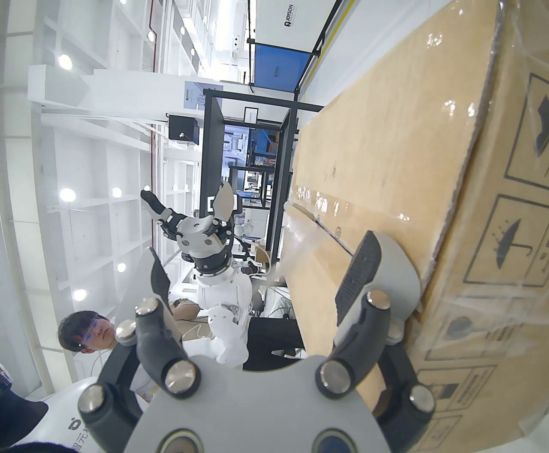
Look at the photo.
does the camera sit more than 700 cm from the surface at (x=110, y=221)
no

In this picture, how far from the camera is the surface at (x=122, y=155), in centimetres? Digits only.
407.1

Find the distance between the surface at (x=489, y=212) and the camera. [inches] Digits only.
2.7

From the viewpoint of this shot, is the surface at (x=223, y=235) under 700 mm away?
yes

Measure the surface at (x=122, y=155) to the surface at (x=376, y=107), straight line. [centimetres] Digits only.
516.1

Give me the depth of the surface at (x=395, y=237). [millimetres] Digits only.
99

